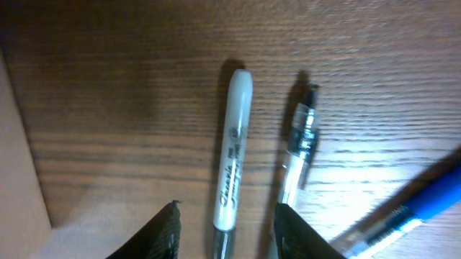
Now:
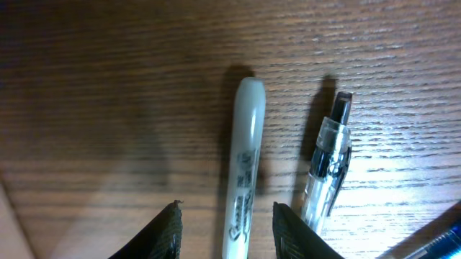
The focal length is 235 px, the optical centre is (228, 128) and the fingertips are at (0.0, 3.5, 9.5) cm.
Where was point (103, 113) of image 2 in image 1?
[123, 94]
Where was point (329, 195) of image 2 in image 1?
[303, 169]
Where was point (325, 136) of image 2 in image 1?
[300, 118]
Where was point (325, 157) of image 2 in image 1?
[299, 135]
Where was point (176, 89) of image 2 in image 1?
[183, 77]
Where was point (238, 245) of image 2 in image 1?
[226, 212]
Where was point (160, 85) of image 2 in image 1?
[171, 73]
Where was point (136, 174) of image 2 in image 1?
[145, 147]
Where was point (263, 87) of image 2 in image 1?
[251, 77]
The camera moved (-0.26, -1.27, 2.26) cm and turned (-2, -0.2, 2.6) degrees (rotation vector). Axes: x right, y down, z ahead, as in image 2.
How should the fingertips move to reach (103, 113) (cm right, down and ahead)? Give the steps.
Match in image 1: (123, 94)
Lens distortion: small
Corrected for the turn = (123, 94) rotated by (2, 0.2, -2.6) degrees = (122, 90)
Shift in y = 90 - 113 = -23 px
Pixels from centre = 90 - 128 = -38 px
Depth = (focal length * move down - pixels from centre * move ahead) / shift = (235 * (-1.27) - (-38) * 2.26) / (-23) = (-298.45 - (-85.88)) / (-23) = -212.57 / (-23) = 9.2 cm
Right of the camera = (x - centre x) * depth / focal length = (103 - 228) * 9.2 / 235 = -4.9 cm
Down from the camera = (y - centre y) * depth / focal length = (113 - 128) * 9.2 / 235 = -0.6 cm
Offset = (right, down, depth) - fingertips = (-4.9, -0.6, 9.2) - (0.0, 3.5, 9.5) = (-4.9, -4.1, -0.3) cm
Is that point where the fingertips would close? no
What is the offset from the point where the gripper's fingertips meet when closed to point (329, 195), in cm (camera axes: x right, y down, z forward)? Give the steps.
Match in image 1: (303, 169)
Lens distortion: small
Corrected for the turn = (303, 169) rotated by (2, 0.2, -2.6) degrees = (305, 157)
Shift in y = 157 - 195 = -38 px
Pixels from centre = 157 - 128 = 29 px
Depth = (focal length * move down - pixels from centre * move ahead) / shift = (235 * (-1.27) - 29 * 2.26) / (-38) = (-298.45 - 65.54) / (-38) = -363.99 / (-38) = 9.6 cm
Right of the camera = (x - centre x) * depth / focal length = (329 - 228) * 9.6 / 235 = 4.1 cm
Down from the camera = (y - centre y) * depth / focal length = (195 - 128) * 9.6 / 235 = 2.7 cm
Offset = (right, down, depth) - fingertips = (4.1, 2.7, 9.6) - (0.0, 3.5, 9.5) = (4.1, -0.8, 0.1) cm
Is that point where the fingertips would close? maybe
